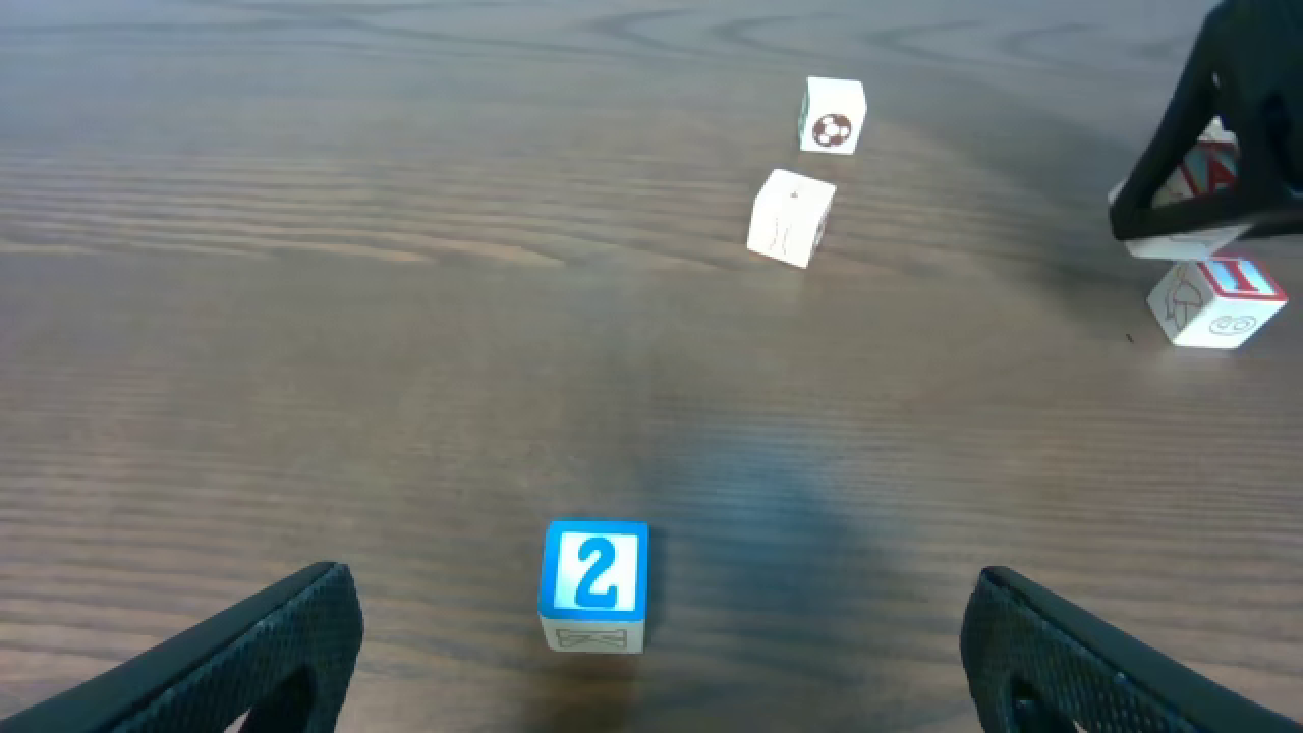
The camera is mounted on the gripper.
To get the block at [595, 548] over to the cube at [795, 200], would it have to go right or left in the image? Right.
Judging by the image, which way, down or up, should the cube at [795, 200] go to reach the block at [595, 548]? Down.
The block at [595, 548] stays put; to reach it, must the cube at [795, 200] move farther from the camera or closer to it? Closer.
Is a finger opening of 2.6 inches wide enough for the block at [595, 548]? Yep.
From what you can see, is the cube at [795, 200] too wide to fit between fingers opened to 3 inches? Nope.
